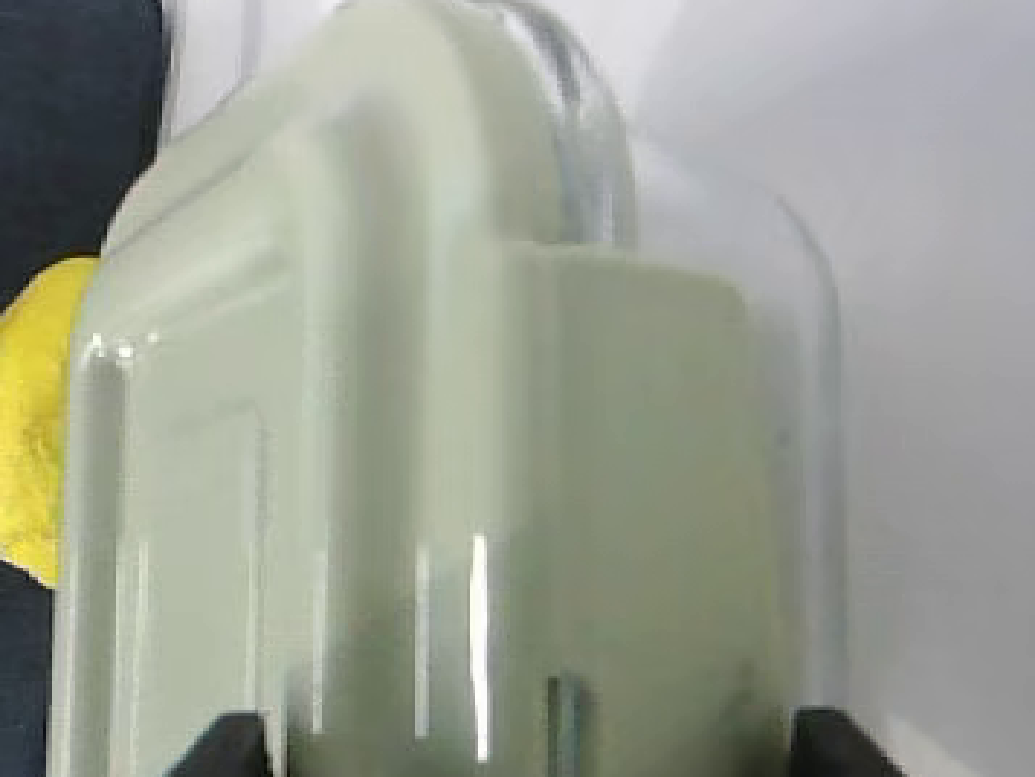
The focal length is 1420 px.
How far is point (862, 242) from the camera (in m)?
0.160
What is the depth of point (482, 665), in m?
0.100
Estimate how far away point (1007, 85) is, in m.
0.145
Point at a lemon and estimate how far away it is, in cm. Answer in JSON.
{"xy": [30, 424], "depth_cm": 27.6}
